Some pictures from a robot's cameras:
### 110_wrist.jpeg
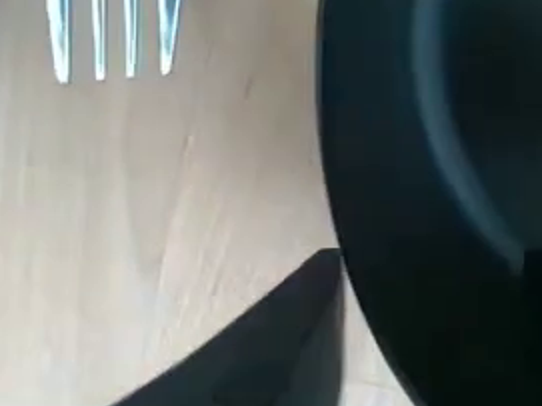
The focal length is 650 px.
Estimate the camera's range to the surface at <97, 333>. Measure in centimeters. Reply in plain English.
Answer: The depth is 15 cm.
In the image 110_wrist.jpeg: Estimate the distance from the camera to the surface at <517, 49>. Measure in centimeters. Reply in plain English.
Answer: The camera is 13 cm from the surface at <517, 49>.
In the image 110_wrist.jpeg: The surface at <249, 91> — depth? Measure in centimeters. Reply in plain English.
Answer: It's 14 cm away.
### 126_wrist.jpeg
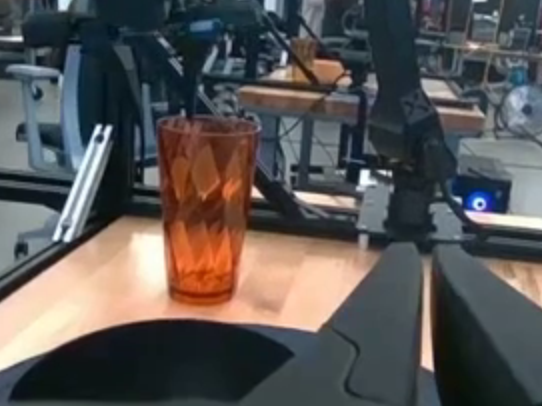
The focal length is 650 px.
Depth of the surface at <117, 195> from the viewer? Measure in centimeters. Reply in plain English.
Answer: Looks like 83 cm.
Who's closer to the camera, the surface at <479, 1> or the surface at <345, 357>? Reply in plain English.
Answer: Should be the surface at <345, 357>.
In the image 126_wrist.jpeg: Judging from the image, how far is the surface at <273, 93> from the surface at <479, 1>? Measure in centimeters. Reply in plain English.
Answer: Roughly 340 cm in a straight line.
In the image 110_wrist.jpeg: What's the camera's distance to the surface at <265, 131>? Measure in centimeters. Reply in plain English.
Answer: It's about 14 cm away.
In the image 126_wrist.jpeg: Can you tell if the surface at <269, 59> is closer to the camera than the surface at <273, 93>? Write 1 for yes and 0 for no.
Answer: 0
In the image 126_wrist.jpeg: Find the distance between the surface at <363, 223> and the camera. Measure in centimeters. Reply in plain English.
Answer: It's roughly 79 cm from the lens.
